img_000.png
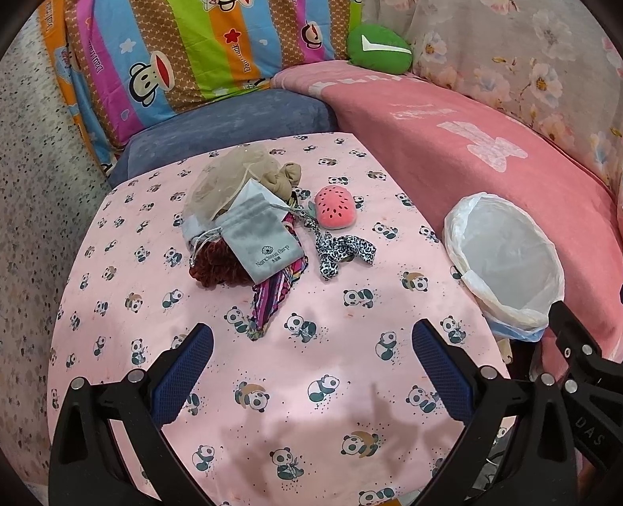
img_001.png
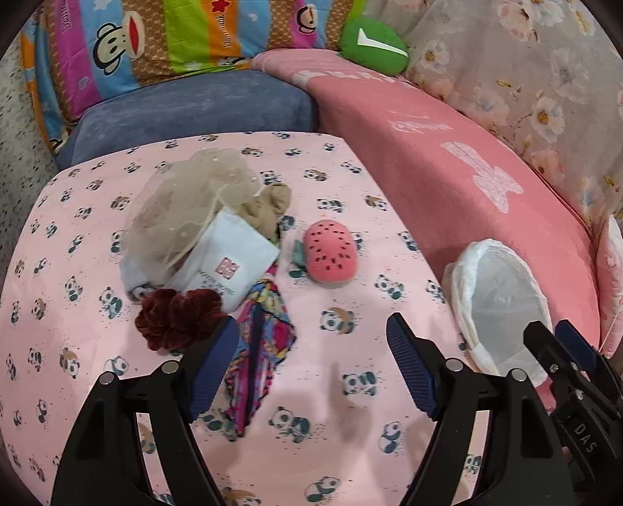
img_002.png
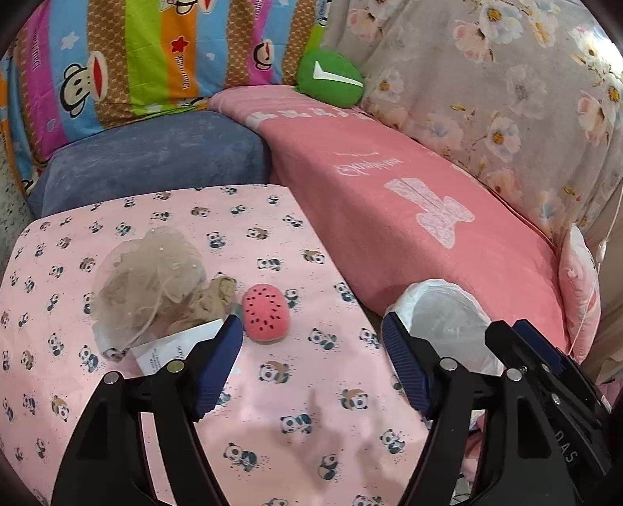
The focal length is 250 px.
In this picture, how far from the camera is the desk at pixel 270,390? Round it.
10 inches.
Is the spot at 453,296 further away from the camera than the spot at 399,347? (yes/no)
Yes.
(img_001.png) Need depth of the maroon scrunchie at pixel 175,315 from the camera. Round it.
6 inches.
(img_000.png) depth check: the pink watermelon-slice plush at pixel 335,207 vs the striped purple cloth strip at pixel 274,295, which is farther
The pink watermelon-slice plush.
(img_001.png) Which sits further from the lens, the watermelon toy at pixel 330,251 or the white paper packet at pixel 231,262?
The watermelon toy.
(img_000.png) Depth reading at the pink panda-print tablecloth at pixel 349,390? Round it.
8 inches.
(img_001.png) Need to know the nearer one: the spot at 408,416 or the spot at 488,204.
The spot at 408,416.
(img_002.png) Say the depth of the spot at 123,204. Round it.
14 inches.
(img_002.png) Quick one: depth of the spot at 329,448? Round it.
8 inches.
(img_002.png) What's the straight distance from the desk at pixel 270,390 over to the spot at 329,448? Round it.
4 inches.
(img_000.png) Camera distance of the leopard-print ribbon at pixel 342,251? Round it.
12 inches.
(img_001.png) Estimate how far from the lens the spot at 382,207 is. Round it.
14 inches.
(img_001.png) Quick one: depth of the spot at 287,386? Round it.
8 inches.
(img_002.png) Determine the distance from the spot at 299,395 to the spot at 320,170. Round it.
19 inches.
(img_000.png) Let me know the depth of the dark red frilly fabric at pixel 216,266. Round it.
11 inches.
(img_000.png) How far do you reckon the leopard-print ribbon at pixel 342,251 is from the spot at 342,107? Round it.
24 inches.
